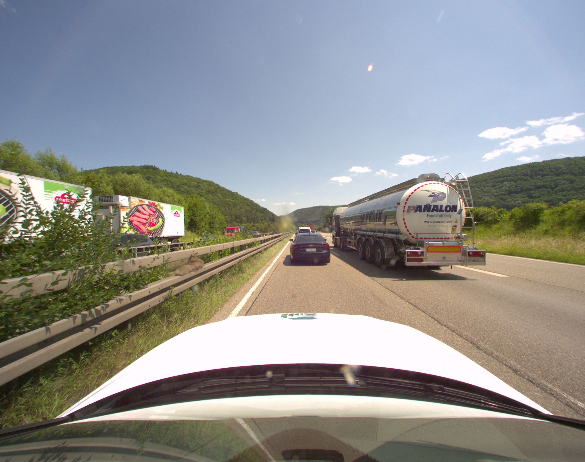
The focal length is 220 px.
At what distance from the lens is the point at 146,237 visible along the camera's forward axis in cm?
325

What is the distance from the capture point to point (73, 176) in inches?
1026

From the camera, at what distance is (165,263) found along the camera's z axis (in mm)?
3954

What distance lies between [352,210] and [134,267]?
12.7 meters

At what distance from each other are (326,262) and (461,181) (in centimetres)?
582

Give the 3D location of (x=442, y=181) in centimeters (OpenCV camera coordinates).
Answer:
(475, -156, 687)

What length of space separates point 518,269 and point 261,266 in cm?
984

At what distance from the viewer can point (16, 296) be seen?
1811mm

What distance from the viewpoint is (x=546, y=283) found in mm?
5846

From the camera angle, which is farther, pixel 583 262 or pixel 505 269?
pixel 583 262

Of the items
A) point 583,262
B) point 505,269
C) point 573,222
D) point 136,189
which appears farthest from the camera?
point 136,189

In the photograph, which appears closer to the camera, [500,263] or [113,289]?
[113,289]

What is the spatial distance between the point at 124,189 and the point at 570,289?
42358mm

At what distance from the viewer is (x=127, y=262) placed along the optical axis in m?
2.89

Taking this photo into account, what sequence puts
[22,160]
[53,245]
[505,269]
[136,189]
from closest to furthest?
[22,160]
[53,245]
[505,269]
[136,189]

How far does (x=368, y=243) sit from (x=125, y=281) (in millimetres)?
9072

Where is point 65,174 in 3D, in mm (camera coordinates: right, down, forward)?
(-26553, -6529, 26221)

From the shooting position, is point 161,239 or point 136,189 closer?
point 161,239

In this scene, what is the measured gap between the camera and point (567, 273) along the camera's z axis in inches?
292

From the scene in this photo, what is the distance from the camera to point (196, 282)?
4.50 meters

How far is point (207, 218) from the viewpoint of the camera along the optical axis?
6054 cm

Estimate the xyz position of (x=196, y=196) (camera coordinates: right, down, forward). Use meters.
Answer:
(-25.24, -9.10, 58.64)

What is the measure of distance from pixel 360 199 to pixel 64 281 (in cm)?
1388
